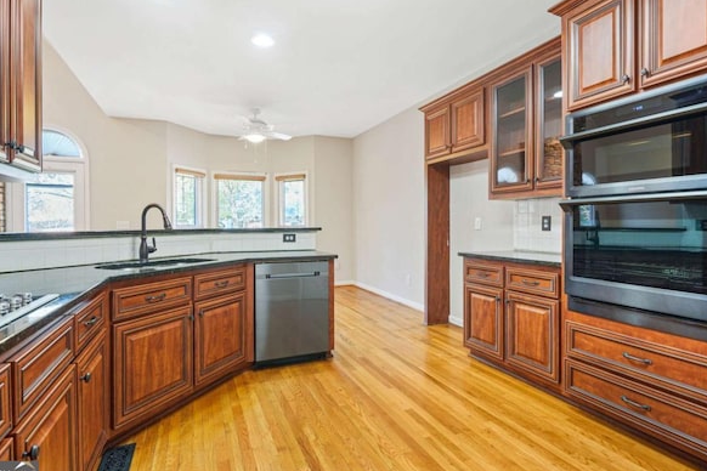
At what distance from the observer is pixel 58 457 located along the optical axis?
48.4 inches

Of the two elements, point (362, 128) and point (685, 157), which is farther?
point (362, 128)

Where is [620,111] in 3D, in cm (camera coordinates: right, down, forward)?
(141, -66, 200)

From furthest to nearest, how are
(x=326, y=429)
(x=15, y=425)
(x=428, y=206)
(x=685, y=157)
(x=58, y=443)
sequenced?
(x=428, y=206) → (x=326, y=429) → (x=685, y=157) → (x=58, y=443) → (x=15, y=425)

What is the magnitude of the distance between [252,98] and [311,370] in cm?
338

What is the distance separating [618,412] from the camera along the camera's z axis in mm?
2042

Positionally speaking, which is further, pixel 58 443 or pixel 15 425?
pixel 58 443

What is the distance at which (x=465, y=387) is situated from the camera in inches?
105

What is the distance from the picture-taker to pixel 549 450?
1.93 metres

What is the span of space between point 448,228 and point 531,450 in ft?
8.91

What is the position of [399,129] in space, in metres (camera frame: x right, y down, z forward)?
(0.64, -1.50, 5.31)

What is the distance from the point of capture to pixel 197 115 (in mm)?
5373

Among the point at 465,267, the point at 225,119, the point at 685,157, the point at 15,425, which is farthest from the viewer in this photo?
the point at 225,119

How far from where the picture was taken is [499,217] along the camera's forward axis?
12.1ft

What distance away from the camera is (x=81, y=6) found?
2.65m

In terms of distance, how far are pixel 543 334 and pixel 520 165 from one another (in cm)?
131

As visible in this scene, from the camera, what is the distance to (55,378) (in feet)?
4.04

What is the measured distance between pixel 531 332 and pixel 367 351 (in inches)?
54.7

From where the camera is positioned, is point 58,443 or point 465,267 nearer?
point 58,443

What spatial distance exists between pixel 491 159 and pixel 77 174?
5258 millimetres

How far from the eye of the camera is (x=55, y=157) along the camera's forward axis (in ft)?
16.1

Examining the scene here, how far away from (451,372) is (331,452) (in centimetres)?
132

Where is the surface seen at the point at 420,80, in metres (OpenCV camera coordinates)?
(0.74, -1.69, 4.10)
